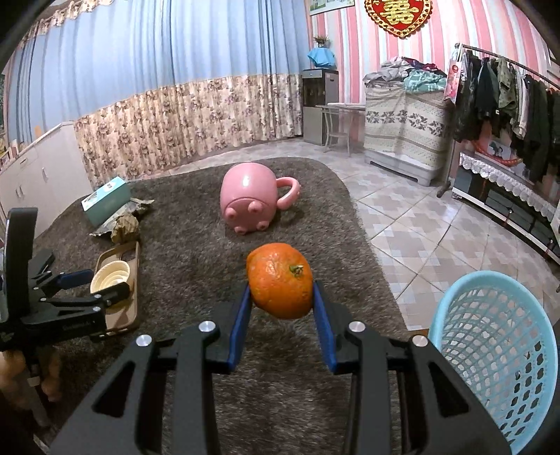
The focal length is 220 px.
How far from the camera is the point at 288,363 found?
13.6 centimetres

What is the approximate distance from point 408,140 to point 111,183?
6.389 feet

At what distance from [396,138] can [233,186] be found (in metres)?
1.841

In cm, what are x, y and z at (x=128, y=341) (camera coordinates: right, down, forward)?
(-14.3, 10.5, 14.4)

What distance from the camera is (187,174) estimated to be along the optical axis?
0.422 m

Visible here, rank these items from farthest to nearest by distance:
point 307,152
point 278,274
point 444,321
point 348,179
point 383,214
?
point 307,152 > point 348,179 > point 383,214 > point 444,321 > point 278,274

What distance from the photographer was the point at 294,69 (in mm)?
2291

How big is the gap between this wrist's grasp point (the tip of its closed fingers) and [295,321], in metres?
0.054

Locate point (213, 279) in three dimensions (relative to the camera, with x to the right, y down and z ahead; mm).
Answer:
(-69, 50, 209)

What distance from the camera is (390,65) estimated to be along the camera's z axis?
1299 mm

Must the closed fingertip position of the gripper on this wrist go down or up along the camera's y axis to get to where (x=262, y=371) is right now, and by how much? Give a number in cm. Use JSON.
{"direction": "down", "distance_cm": 6.6}

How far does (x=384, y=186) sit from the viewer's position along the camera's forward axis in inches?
60.27

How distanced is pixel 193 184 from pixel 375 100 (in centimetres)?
190.0

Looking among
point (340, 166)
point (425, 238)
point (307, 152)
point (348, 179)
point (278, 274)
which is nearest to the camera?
point (278, 274)

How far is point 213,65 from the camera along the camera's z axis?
181.4 cm

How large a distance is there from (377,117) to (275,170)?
1.768 metres

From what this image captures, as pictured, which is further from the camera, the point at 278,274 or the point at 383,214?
the point at 383,214

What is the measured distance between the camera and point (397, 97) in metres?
1.361

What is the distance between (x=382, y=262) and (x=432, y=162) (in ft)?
3.935

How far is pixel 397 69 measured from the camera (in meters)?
1.264

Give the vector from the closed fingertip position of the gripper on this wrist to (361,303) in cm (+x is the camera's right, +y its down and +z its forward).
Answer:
(7.1, 3.0, 4.8)

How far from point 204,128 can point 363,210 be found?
1983mm

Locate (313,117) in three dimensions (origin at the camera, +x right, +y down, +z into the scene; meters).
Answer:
(0.406, -1.432, 2.472)

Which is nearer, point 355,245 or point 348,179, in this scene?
point 355,245

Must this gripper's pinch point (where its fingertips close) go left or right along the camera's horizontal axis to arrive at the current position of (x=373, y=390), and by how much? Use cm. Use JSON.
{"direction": "right", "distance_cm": 2.5}

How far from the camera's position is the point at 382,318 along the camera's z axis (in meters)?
0.164
